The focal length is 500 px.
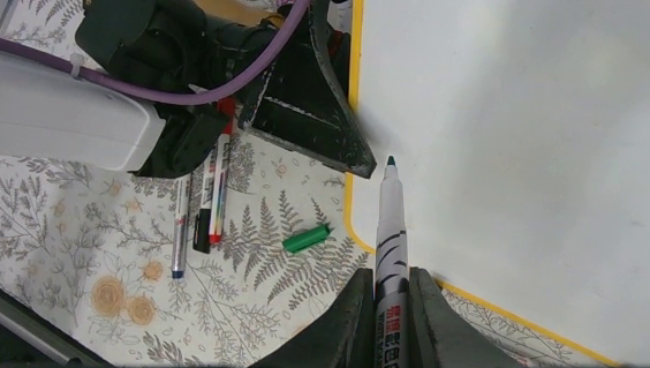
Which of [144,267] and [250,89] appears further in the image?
[144,267]

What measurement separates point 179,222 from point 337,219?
0.152 meters

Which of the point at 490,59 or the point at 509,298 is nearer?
the point at 490,59

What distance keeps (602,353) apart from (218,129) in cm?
33.9

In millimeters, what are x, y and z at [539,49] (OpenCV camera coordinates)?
(102, -64, 229)

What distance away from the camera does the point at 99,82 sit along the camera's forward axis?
0.348 m

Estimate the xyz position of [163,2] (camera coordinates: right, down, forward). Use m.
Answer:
(-0.098, -0.111, 0.331)

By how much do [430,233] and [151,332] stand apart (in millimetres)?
295

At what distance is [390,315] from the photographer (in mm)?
121

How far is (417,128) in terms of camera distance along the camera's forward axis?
0.298 m

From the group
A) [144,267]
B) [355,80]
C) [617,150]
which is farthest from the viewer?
[144,267]

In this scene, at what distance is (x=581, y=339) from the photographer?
0.325 meters

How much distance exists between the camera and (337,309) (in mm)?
108

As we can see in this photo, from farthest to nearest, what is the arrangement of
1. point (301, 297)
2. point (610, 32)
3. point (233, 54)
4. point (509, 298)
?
point (301, 297) → point (233, 54) → point (509, 298) → point (610, 32)

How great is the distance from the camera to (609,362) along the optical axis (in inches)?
12.68

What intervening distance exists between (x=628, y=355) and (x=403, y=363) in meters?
0.287

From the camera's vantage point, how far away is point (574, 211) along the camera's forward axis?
0.884 feet

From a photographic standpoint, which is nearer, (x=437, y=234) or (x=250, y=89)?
(x=250, y=89)

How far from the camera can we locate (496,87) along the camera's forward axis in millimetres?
254

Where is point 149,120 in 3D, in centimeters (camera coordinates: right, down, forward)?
(-12.0, -4.3, 37.0)

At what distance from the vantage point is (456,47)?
254 millimetres

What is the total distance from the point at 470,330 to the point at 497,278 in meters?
0.264

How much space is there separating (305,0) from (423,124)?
0.095m
